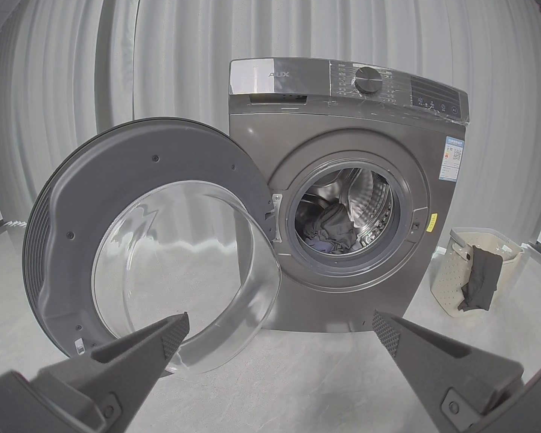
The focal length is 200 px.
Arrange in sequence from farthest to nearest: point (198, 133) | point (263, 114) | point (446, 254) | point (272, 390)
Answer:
point (446, 254), point (272, 390), point (263, 114), point (198, 133)

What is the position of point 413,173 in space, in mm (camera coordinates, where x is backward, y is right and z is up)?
(-406, 351, 105)

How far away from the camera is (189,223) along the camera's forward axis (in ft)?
0.912

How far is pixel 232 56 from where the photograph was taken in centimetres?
78.0

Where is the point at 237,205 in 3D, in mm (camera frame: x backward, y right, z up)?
(-348, -58, 20)

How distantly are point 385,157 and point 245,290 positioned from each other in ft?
1.438

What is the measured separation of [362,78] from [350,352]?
0.811 metres

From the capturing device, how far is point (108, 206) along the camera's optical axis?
18.1cm

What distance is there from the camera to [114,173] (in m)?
0.177

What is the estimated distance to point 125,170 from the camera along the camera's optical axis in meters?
0.187

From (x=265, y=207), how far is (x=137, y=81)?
1.102 m

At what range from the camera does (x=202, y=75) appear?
2.707 feet

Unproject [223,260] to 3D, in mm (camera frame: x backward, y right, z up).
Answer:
(-352, -87, -81)

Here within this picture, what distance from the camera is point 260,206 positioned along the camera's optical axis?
0.396 meters

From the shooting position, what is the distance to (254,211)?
388 millimetres

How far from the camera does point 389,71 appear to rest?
0.322 metres

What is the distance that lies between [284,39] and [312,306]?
112.8cm

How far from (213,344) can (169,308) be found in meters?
0.112

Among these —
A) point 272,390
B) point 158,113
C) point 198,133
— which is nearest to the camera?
point 198,133

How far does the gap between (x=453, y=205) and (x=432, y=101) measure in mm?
1072

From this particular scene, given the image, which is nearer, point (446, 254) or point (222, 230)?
point (222, 230)

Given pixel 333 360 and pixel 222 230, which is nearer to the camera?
pixel 222 230
